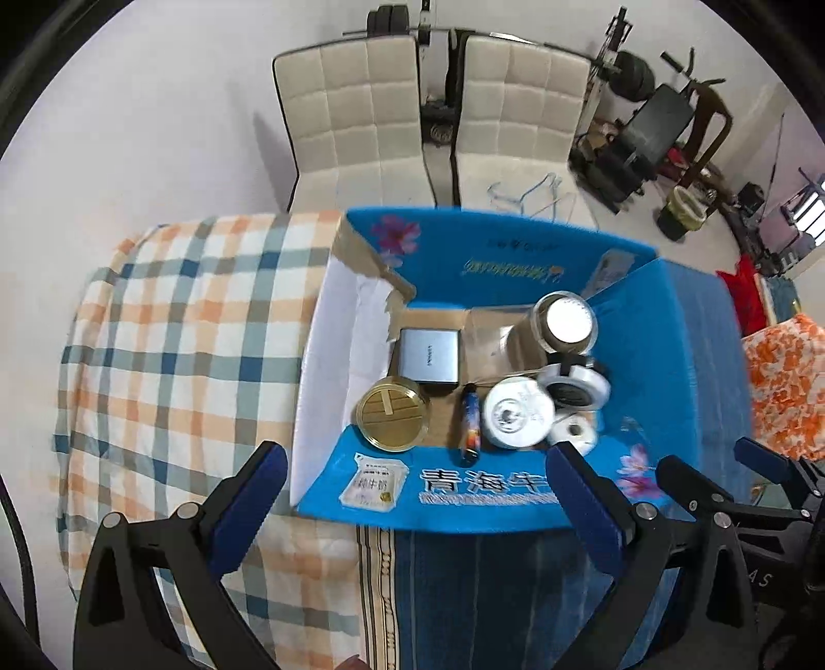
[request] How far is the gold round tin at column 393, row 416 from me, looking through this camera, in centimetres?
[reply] 27.0 cm
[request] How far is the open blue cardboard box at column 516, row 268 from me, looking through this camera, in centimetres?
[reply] 29.8 cm
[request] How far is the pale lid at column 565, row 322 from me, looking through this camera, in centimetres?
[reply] 27.7 cm
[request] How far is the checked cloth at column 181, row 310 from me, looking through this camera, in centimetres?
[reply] 35.4 cm
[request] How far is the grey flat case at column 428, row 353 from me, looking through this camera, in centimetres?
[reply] 29.7 cm
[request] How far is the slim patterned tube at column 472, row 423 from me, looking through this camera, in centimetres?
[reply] 27.2 cm
